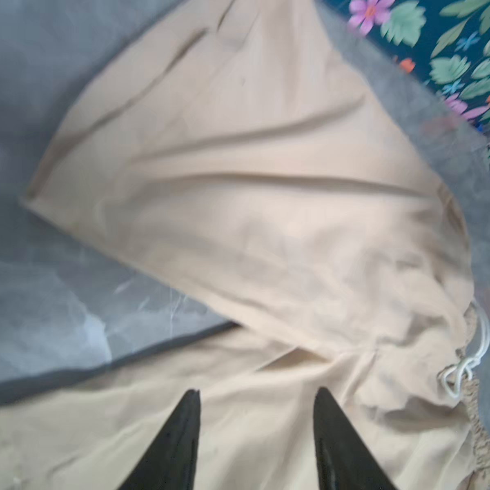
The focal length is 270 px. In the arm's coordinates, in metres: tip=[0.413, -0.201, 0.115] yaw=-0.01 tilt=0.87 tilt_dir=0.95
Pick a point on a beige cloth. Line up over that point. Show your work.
Beige cloth: pixel (230, 164)
Going straight down, the gripper lands at: (167, 363)
Error right in the picture ~ 0.037 m
Error up in the picture ~ 0.135 m
Picture right, in the arm's axes = (cos(yaw), sin(yaw)) = (cos(-0.01), sin(-0.01)) = (1.000, -0.010)
Picture up, in the arm's axes = (-sin(yaw), cos(yaw)) = (0.010, 1.000)
Move = error right * picture right + error up * picture up = 0.037 * (1.000, -0.010) + 0.135 * (0.010, 1.000) = (0.038, 0.135) m
Goal = tip + move = (0.413, -0.201) + (0.038, 0.135) = (0.451, -0.066) m
Length of the move = sqrt(0.038**2 + 0.135**2) = 0.140 m
Lined up to begin with (within 0.02 m)? 0.140 >= 0.02, so no
